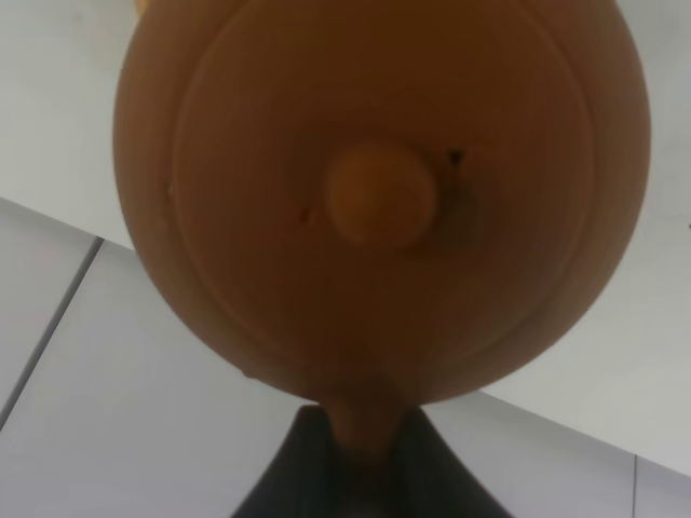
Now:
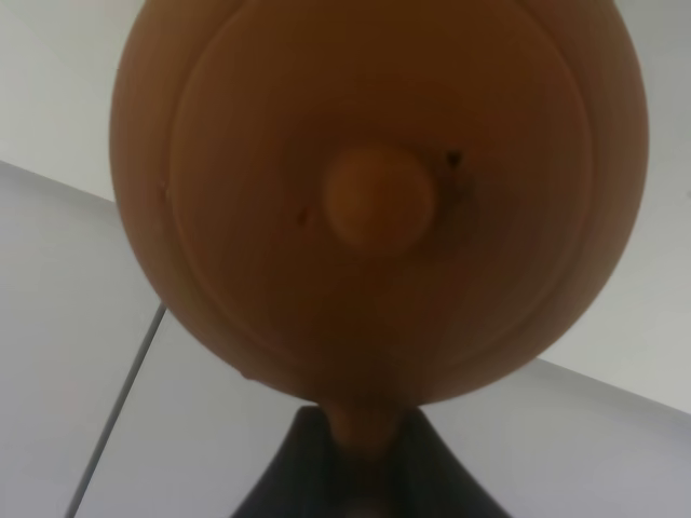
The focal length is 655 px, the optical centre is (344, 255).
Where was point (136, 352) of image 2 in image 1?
[25, 356]
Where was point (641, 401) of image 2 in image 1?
[536, 414]
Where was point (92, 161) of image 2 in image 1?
out of view
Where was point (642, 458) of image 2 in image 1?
[536, 469]
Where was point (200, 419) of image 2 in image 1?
[92, 428]
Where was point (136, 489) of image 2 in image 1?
[19, 502]
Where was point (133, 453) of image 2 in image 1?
[17, 464]
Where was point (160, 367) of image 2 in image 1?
[51, 373]
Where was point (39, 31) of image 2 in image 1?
out of view
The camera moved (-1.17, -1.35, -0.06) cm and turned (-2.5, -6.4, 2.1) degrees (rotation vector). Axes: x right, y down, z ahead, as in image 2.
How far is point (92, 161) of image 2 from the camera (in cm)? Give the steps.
Match in image 1: out of view, so can't triangulate
Estimated depth ≈ 39.1 cm
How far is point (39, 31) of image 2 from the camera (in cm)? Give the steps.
Match in image 1: out of view, so can't triangulate
Estimated depth ≈ 28.5 cm
